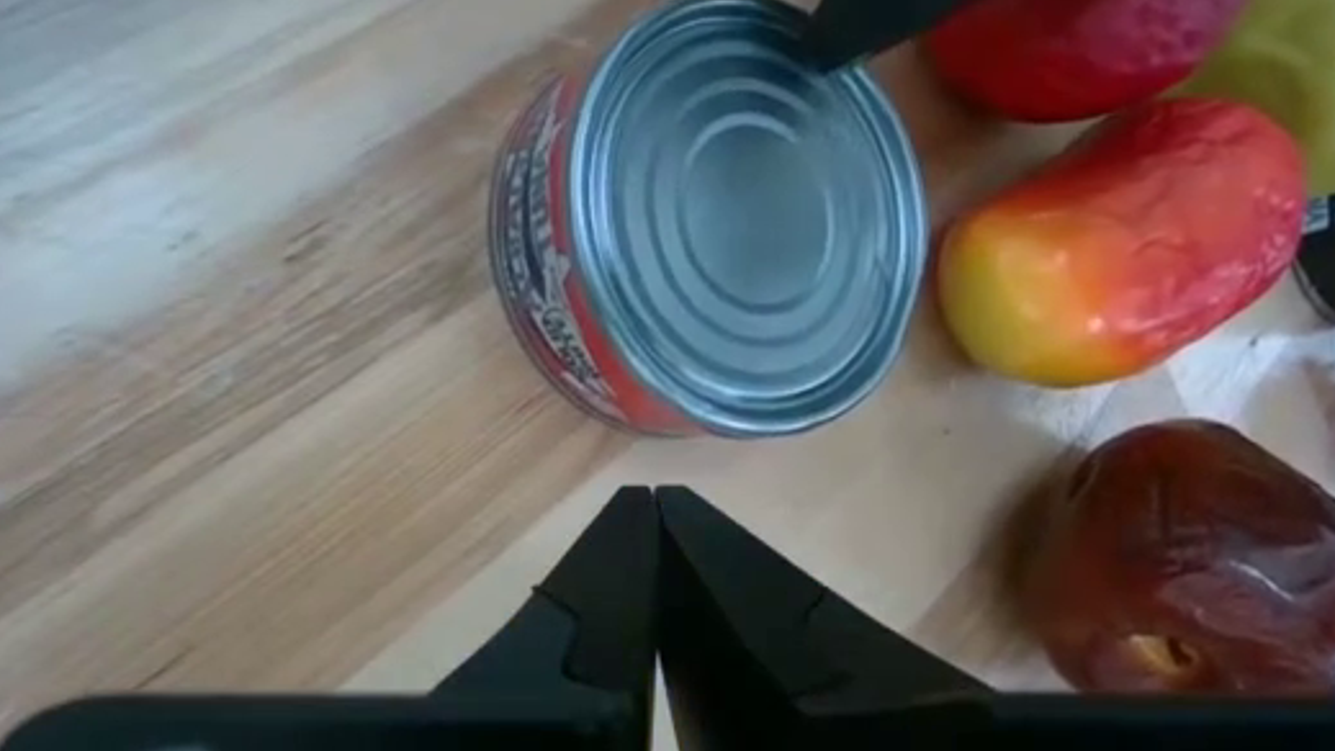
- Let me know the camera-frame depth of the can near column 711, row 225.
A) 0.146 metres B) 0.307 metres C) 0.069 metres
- A
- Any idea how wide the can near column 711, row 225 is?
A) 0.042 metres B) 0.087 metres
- B
